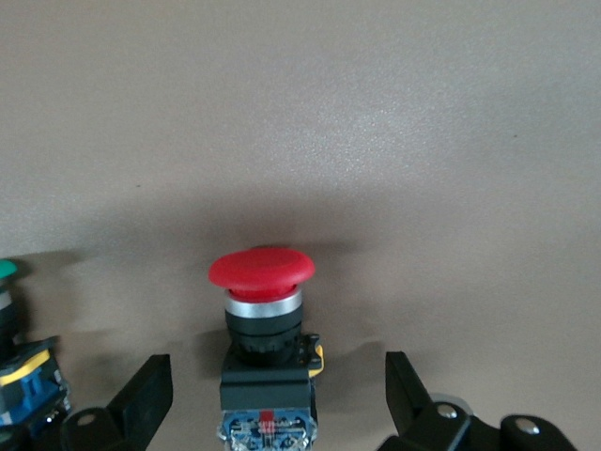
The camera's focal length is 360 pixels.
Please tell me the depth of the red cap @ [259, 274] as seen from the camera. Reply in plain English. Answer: Close to 12.8 cm.
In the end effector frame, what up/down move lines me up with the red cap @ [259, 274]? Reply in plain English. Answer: Around 4.7 cm up, I think.
